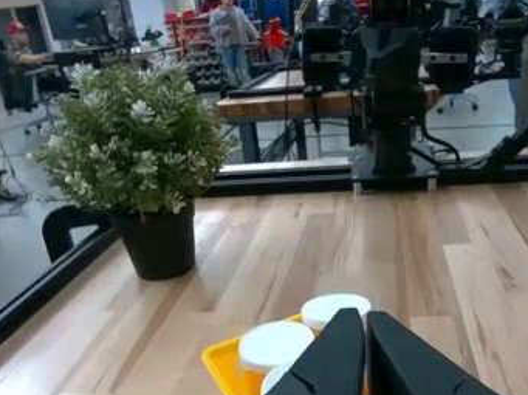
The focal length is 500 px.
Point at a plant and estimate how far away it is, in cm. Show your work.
Location: (135, 154)
Edges: (58, 98), (212, 179)
Size in pixels = √((212 - 58)² + (179 - 98)²) = 174 px
Actual size ≈ 15.8 cm
Depth = focal length × actual size / size in pixels = 500 × 15.8 / 174 = 45.4 cm
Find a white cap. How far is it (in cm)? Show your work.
Location: (276, 341)
Edges: (241, 358), (310, 330)
Size in pixels = √((310 - 241)² + (358 - 330)²) = 74 px
Actual size ≈ 4.4 cm
Depth = focal length × actual size / size in pixels = 500 × 4.4 / 74 = 29.7 cm
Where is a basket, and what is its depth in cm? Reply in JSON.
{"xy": [220, 357], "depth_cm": 30.8}
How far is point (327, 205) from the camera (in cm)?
70.2
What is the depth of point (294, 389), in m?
0.070
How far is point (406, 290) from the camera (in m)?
0.477
